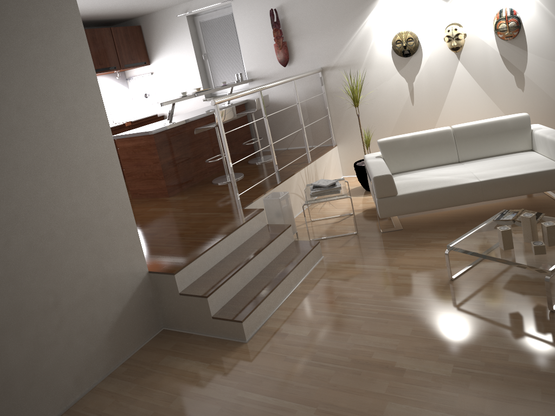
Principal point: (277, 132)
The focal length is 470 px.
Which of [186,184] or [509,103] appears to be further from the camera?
[186,184]

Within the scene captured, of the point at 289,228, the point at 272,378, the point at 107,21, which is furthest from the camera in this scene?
the point at 107,21

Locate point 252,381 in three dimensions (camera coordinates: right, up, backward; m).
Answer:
(-0.14, -1.42, -2.69)

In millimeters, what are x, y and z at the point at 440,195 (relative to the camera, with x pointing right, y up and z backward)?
(1402, -544, -4087)

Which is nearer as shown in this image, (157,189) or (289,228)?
(289,228)

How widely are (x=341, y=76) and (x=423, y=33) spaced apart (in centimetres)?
114

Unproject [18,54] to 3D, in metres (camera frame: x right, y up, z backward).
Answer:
(-1.50, 0.45, -2.74)

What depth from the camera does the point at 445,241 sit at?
3904 mm

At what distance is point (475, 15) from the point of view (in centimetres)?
514

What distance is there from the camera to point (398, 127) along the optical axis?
19.3ft

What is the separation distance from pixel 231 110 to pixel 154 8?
96.9 inches

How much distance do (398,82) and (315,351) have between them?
145 inches

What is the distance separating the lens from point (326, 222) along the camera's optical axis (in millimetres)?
4891

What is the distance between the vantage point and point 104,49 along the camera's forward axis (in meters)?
6.90

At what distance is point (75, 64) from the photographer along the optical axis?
306cm

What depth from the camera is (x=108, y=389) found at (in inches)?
114

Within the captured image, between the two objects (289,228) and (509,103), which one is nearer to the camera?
(289,228)

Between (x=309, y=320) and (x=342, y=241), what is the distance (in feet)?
4.05

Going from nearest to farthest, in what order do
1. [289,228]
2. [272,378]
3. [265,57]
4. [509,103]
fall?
[272,378], [289,228], [509,103], [265,57]

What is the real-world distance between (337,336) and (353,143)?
3511 mm

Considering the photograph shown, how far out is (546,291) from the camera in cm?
273

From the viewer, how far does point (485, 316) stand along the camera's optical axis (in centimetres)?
284

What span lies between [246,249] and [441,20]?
3.39m
